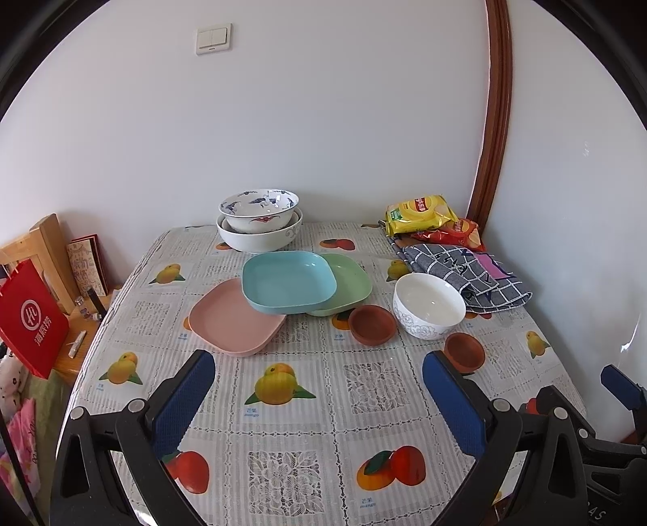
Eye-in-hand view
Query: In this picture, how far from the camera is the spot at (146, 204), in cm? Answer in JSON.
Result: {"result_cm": 57.4}
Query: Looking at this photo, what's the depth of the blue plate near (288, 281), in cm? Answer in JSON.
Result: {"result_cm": 41.3}
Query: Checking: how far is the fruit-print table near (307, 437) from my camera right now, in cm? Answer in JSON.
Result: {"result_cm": 24.6}
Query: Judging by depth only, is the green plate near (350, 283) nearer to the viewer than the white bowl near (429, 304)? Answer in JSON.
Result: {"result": false}
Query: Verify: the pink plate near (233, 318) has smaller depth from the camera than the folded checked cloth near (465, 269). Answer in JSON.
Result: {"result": true}
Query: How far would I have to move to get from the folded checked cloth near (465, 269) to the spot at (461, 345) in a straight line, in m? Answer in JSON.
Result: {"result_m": 0.217}
